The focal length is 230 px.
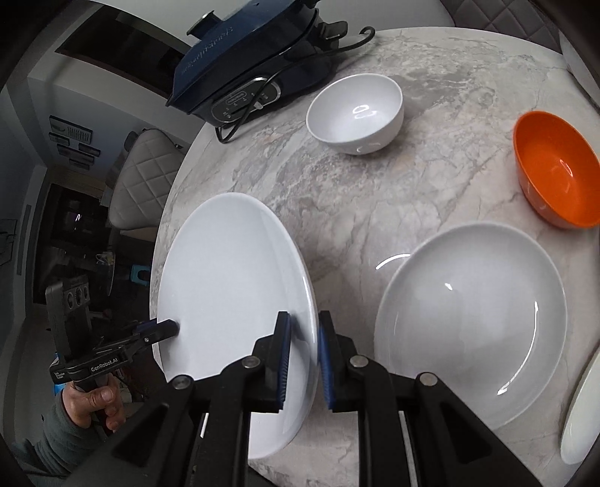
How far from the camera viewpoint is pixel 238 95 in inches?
11.75

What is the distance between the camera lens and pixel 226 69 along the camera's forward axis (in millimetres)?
245

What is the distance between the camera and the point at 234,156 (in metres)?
0.380

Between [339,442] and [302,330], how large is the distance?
174 mm

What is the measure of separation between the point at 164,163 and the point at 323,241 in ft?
3.155

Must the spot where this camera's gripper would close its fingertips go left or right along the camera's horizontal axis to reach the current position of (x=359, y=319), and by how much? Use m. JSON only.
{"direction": "right", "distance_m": 0.053}

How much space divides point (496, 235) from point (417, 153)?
0.115m

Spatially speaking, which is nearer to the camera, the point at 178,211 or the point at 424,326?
the point at 424,326

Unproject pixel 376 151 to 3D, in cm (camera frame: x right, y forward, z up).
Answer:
(8.3, 22.6, 12.2)

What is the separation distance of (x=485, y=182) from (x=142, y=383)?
3.699 meters

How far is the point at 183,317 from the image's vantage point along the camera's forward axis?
0.223 m

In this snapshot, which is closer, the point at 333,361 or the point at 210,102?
the point at 333,361

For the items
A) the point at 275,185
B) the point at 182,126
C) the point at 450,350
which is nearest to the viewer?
the point at 450,350

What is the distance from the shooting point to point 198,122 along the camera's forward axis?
176.7cm

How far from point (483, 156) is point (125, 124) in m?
2.444

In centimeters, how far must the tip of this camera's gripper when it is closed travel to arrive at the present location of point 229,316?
8.4

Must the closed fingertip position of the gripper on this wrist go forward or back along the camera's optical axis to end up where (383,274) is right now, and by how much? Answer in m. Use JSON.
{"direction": "forward", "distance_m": 0.072}

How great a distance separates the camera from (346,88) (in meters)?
0.210

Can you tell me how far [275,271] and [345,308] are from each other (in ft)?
0.321

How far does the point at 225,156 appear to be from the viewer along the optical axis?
40.1cm

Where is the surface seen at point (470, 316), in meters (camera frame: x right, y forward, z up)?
(0.140, 0.150, -0.047)

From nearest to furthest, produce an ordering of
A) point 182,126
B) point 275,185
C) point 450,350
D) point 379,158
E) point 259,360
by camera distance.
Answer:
point 259,360, point 450,350, point 379,158, point 275,185, point 182,126

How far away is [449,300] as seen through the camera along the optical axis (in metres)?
0.164

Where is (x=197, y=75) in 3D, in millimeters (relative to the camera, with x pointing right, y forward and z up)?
(-167, 252, 296)

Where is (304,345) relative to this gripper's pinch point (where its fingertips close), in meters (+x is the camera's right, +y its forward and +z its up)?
(0.001, -0.012, -0.009)

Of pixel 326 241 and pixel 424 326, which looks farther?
pixel 326 241

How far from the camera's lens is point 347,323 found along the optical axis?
8.34 inches
